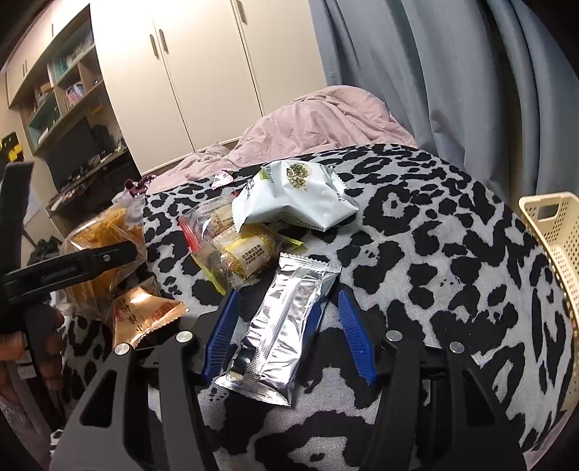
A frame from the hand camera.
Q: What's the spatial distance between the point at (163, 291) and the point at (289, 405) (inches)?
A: 5.3
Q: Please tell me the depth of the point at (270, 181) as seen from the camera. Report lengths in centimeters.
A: 16.7
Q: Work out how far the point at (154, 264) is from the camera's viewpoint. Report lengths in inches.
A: 7.5
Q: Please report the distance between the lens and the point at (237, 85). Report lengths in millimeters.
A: 971
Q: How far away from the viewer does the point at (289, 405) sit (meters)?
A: 0.085
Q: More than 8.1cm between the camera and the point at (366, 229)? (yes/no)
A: Yes
